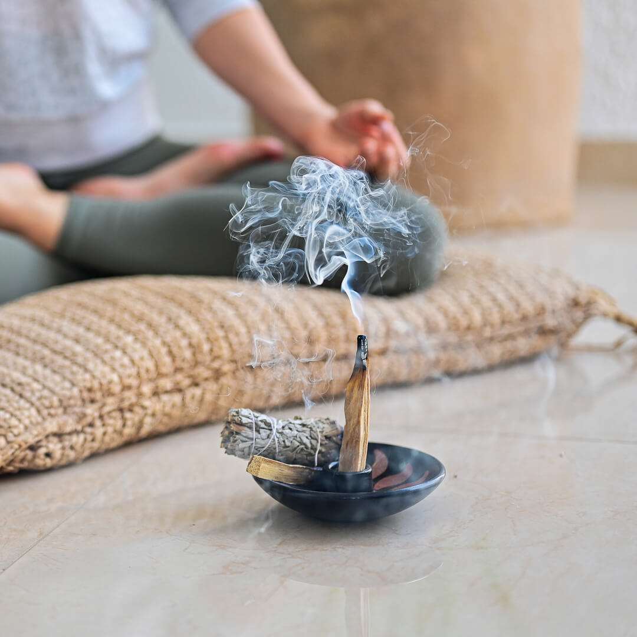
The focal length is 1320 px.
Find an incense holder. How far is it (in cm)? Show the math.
Pixel: (373, 502)
Edge pixels: (281, 503), (444, 471)
Size in pixels = √((444 − 281)² + (503 − 471)²) = 166 px
Actual size ≈ 11.0 cm
Distance from the camera = focal length × actual size / size in pixels = 1320 × 11.0 / 166 = 87.5 cm
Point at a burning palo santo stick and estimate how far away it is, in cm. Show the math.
Pixel: (357, 413)
Edge pixels: (352, 470), (364, 335)
Size in pixels = √((364 − 352)² + (470 − 335)²) = 136 px
Actual size ≈ 9.0 cm
Distance from the camera = focal length × actual size / size in pixels = 1320 × 9.0 / 136 = 87.4 cm
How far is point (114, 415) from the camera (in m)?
1.060
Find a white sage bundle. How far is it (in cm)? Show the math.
Pixel: (281, 438)
Edge pixels: (221, 432), (340, 443)
Size in pixels = √((340 − 221)² + (443 − 432)²) = 120 px
Actual size ≈ 8.2 cm
Distance from the camera = focal length × actual size / size in pixels = 1320 × 8.2 / 120 = 90.2 cm
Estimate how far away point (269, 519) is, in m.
0.916
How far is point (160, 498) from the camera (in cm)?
96.4
